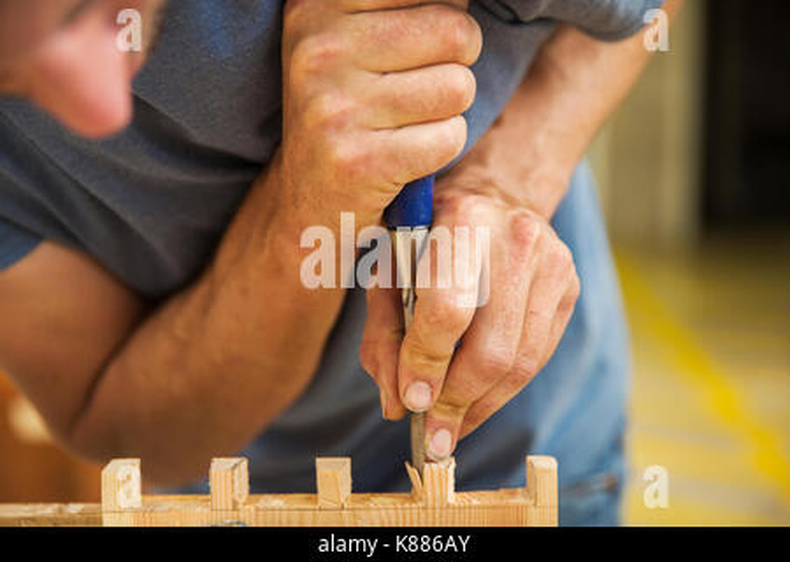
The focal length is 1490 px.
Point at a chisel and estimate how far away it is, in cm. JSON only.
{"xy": [406, 260], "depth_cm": 57.4}
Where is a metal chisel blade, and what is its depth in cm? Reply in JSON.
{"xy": [408, 285], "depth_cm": 57.6}
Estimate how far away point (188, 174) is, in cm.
62.3
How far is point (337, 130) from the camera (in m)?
0.553
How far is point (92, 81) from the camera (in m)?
0.408
